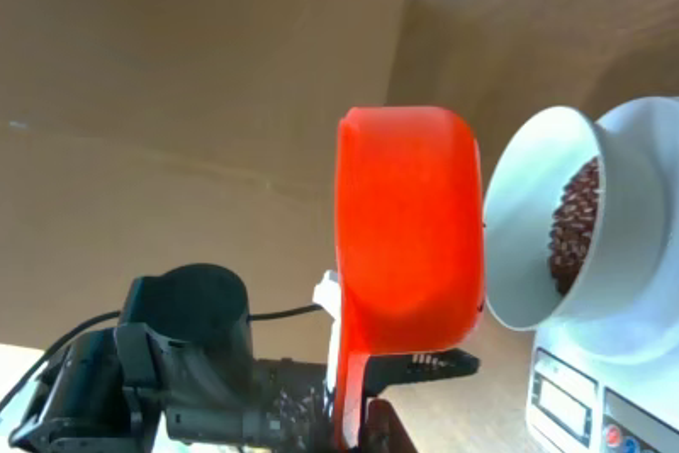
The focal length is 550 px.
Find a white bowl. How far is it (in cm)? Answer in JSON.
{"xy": [559, 139], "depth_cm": 31.6}
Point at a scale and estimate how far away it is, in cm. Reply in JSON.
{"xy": [642, 370], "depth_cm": 28.0}
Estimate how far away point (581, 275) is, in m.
0.242
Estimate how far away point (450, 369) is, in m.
0.408
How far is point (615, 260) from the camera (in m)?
0.245
